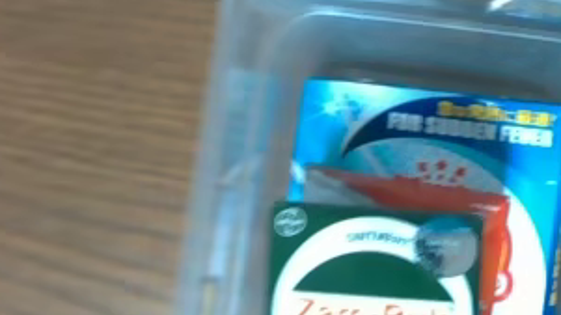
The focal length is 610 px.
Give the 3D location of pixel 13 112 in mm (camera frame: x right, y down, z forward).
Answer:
(-121, -21, 294)

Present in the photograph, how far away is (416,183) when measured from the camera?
22.0cm

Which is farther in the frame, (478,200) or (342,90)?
(342,90)

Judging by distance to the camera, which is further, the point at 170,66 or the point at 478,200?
the point at 170,66

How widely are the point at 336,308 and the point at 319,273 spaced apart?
0.50 inches

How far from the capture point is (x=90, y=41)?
0.289 m

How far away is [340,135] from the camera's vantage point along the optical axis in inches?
9.11

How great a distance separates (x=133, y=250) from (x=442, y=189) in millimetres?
143

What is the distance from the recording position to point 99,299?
28.2 centimetres

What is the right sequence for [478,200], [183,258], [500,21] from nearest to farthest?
[500,21]
[478,200]
[183,258]

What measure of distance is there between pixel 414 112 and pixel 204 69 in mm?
102

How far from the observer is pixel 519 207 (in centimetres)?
21.5

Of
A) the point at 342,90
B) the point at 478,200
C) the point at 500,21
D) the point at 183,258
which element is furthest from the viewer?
the point at 183,258

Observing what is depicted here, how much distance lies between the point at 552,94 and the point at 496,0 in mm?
84

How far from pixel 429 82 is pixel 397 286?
0.311ft

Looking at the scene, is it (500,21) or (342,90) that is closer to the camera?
(500,21)

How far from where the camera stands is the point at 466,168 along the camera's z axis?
8.63 inches

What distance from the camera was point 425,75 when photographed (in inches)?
9.80

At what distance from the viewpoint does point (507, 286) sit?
21.3 centimetres

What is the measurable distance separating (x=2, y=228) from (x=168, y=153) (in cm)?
8.4

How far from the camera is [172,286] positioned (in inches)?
10.86

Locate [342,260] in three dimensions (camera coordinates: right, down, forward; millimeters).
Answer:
(21, 34, 198)

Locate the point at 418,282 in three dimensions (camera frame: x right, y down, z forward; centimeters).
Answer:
(4.5, 4.1, 19.3)
